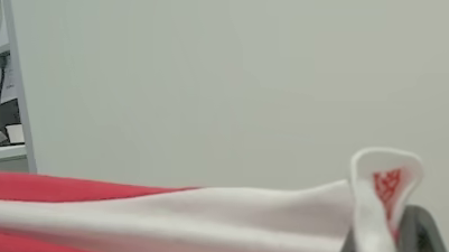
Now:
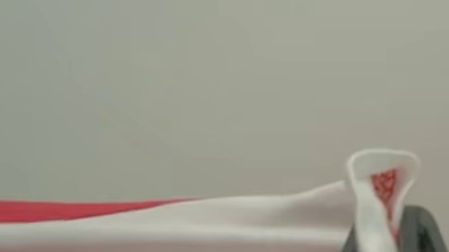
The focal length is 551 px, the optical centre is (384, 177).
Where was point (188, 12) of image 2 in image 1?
[366, 121]
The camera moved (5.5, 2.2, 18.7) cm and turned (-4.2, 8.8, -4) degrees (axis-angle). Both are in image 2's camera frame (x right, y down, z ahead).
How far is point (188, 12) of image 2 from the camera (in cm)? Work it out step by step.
Match in image 1: (366, 121)
Lens distortion: small
Without the rotation = (366, 121) rotated by (4.2, -8.8, 4) degrees = (285, 74)
Disparity in x = 285 - 188 = 97 px
Pixels from centre = 285 - 384 = -99 px
Depth = (focal length × move right - pixels from centre × move ahead) / disparity = (551 × 5.5 - (-99) × 18.7) / 97 = (3030.5 - (-1851.3)) / 97 = 4881.8 / 97 = 50.3 cm
